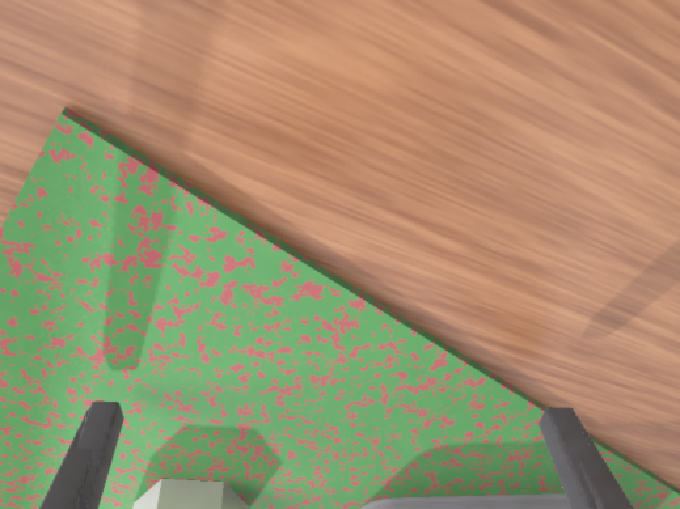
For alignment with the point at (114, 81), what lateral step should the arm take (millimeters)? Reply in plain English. About 38 mm left, I think.
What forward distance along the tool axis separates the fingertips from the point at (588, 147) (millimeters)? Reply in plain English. Approximately 9 mm.
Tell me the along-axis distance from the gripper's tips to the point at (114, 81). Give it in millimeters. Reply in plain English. Around 7 mm forward.
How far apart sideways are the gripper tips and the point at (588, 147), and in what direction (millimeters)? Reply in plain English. It comes to 43 mm right.
